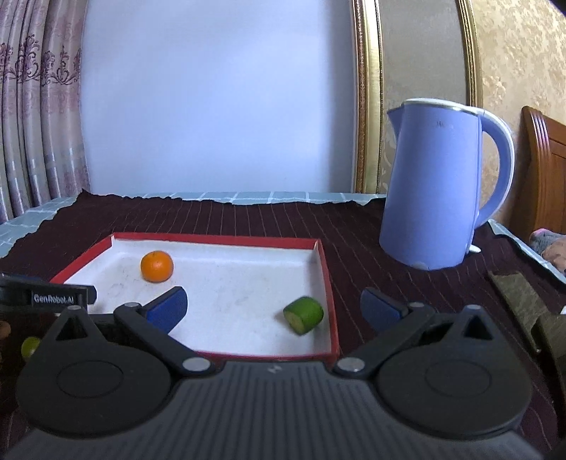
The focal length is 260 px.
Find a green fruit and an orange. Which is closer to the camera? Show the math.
Green fruit: at (303, 313), depth ≈ 21.5 cm
Orange: at (156, 265), depth ≈ 29.1 cm
Depths: 21.5 < 29.1
Closer to the camera: green fruit
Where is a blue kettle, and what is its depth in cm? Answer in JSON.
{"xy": [433, 214], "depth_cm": 29.9}
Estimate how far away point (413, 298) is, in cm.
26.1
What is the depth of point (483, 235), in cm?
38.3
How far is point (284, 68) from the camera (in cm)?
74.5
